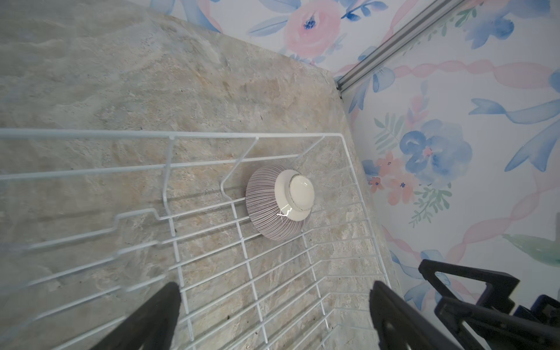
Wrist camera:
the dish rack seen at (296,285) ahead of fingertips along the approach axis = 15.5 cm
the dish rack side relative to gripper (left/right) = right
